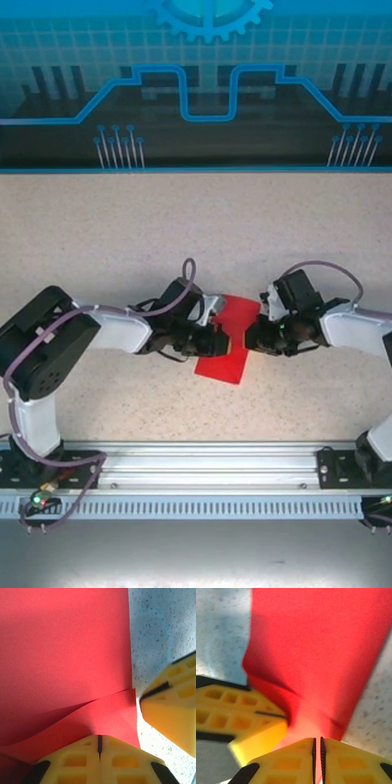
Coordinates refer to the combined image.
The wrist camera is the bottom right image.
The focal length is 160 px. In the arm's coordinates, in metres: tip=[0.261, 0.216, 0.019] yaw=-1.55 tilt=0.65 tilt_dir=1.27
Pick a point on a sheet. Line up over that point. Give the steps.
Sheet: at (324, 637)
Where the gripper would land: (329, 736)
Gap right in the picture ≈ -0.003 m
Gap up in the picture ≈ 0.059 m
Picture right, in the arm's axes = (cos(yaw), sin(yaw)) = (cos(-1.55), sin(-1.55)) = (0.021, -1.000)
Picture up, in the arm's axes = (-sin(yaw), cos(yaw)) = (1.000, 0.021)
Move = gap right · picture right + gap up · picture up = -0.003 · (0.021, -1.000) + 0.059 · (1.000, 0.021) = (0.059, 0.004) m
New position = tip + move = (0.261, 0.216) + (0.059, 0.004) = (0.320, 0.220) m
Length of the move = √(0.059² + 0.004²) = 0.059 m
Already lined up (within 0.02 m)? 0.059 ≥ 0.02, so no
